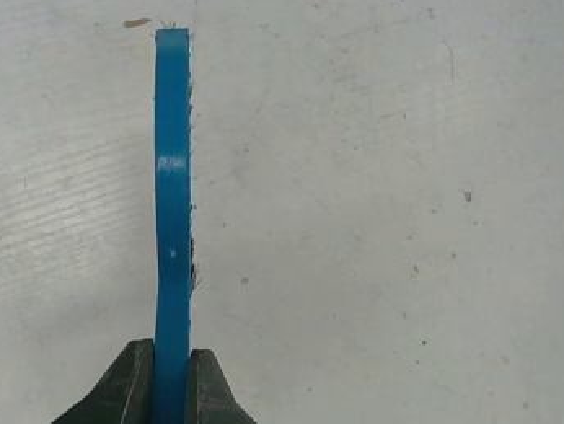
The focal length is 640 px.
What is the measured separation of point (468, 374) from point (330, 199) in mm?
116

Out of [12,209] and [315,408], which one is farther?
[315,408]

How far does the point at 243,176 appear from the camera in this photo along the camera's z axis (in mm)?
315

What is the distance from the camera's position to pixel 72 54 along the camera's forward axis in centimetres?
29.8

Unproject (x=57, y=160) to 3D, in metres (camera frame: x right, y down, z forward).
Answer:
(-0.104, -0.024, 0.292)

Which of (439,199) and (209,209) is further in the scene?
(439,199)

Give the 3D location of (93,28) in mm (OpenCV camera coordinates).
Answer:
(-88, -85, 301)

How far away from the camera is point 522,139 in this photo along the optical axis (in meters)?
0.354

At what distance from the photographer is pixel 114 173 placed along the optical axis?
0.980ft

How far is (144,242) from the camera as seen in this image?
0.984 ft

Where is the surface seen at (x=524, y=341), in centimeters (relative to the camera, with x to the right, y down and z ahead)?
(12.5, 6.8, 34.7)

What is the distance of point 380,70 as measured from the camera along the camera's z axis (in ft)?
1.103

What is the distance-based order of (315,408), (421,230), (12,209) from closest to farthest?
(12,209) < (315,408) < (421,230)

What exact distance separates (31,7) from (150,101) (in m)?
0.069

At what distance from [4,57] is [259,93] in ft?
0.396

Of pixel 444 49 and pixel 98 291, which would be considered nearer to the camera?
pixel 98 291

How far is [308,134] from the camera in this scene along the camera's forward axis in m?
0.324

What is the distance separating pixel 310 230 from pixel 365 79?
0.080 m

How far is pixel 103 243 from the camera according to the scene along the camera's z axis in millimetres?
295

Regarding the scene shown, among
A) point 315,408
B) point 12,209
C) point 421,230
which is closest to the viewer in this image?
point 12,209

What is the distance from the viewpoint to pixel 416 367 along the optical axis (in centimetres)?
33.1

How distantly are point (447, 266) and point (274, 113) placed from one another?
0.117m

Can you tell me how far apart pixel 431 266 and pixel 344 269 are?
1.80 inches
